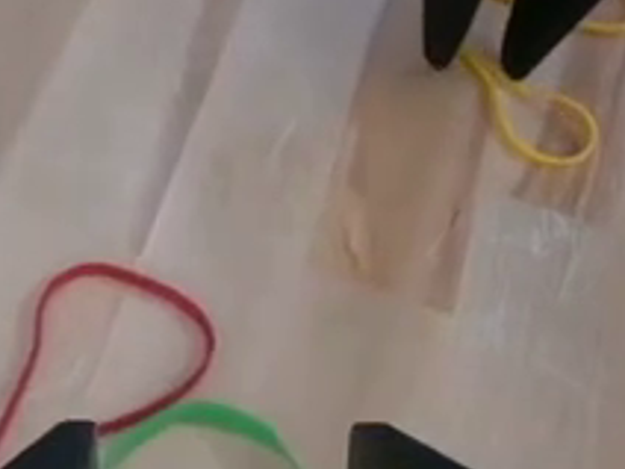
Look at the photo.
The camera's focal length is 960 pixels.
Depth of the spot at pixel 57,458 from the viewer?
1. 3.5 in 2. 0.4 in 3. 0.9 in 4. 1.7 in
1
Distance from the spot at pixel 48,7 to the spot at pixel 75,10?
0.3 in
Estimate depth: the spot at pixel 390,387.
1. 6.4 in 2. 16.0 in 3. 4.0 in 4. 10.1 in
4
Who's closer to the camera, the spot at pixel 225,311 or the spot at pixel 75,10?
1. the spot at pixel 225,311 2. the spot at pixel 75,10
1
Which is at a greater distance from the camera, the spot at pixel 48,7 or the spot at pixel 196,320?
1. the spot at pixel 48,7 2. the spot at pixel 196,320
1
